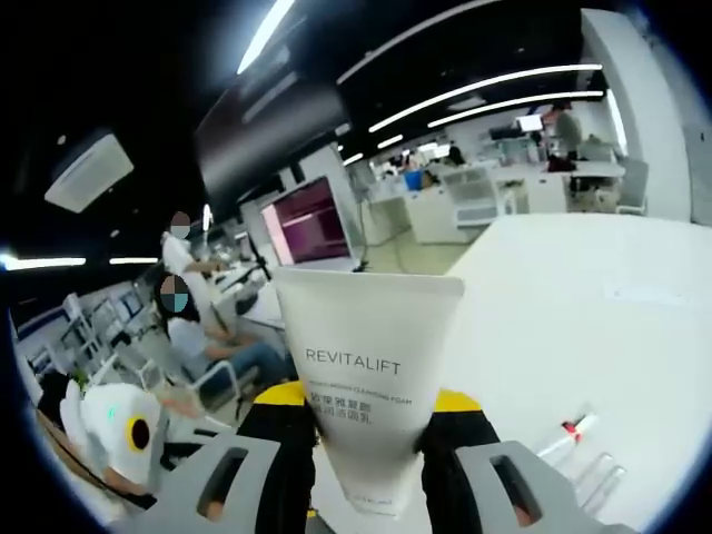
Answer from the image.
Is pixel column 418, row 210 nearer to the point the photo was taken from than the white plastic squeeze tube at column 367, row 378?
nope
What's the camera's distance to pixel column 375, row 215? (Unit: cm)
355.4 centimetres
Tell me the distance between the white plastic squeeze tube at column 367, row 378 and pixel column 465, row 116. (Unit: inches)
214.4 inches
